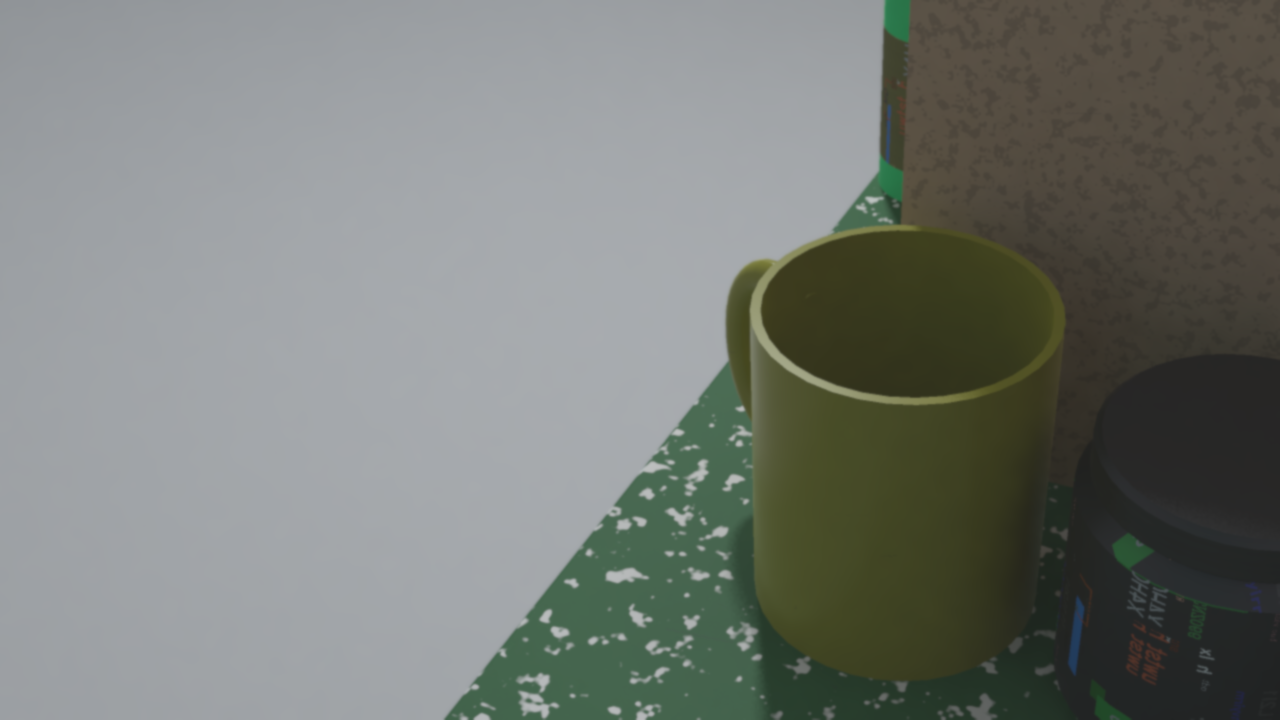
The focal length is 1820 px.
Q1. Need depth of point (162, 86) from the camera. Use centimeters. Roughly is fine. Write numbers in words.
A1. two hundred forty-six centimetres

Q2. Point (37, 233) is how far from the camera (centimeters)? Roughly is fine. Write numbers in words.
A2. two hundred seventeen centimetres

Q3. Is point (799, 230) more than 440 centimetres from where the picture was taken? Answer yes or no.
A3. no

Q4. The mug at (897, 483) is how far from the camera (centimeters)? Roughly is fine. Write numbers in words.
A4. fifty-one centimetres

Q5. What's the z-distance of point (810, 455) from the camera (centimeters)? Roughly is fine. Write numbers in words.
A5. fifty-one centimetres

